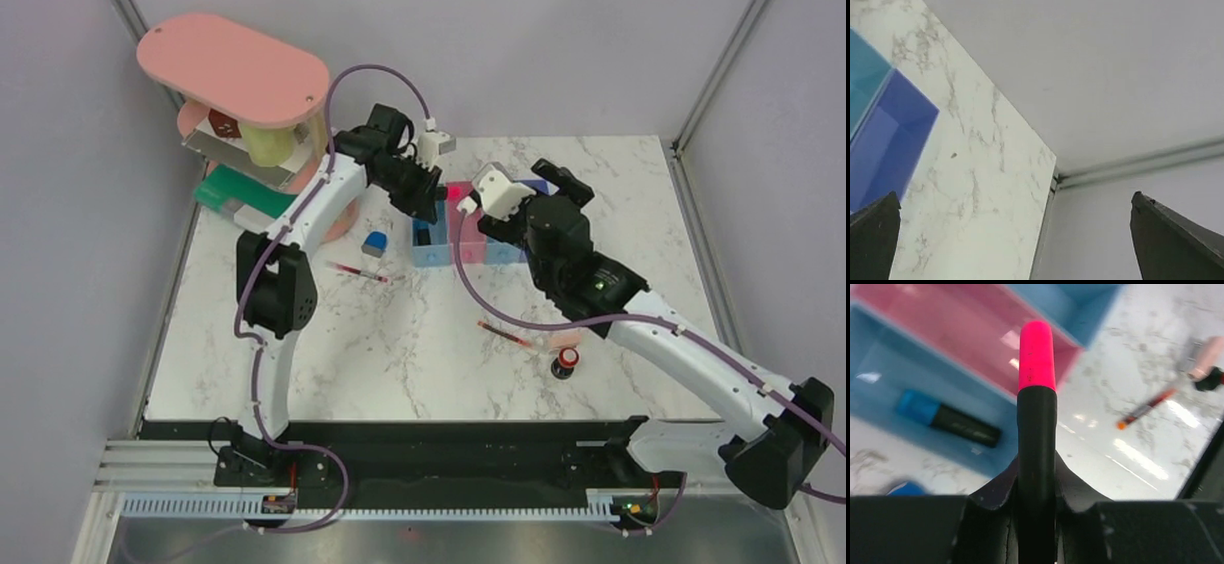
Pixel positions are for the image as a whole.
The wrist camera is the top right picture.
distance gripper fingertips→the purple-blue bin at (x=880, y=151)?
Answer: The gap is 369 mm.
